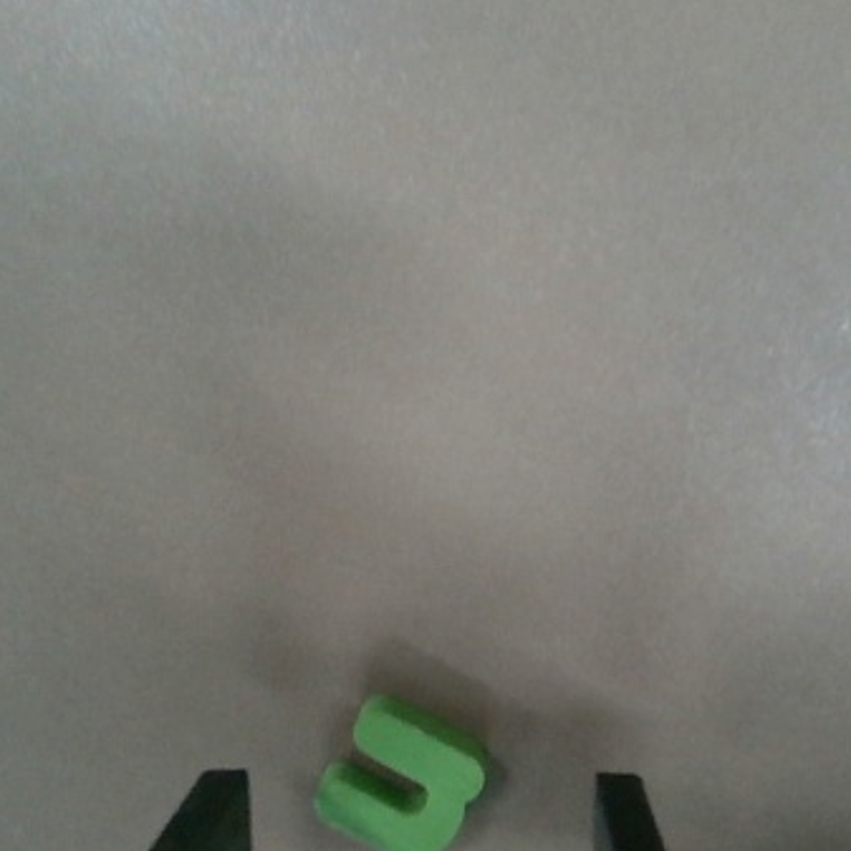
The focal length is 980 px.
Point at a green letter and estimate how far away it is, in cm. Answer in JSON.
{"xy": [445, 781], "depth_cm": 16.0}
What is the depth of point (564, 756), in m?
0.169
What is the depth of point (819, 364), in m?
0.158
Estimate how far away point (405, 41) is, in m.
0.151
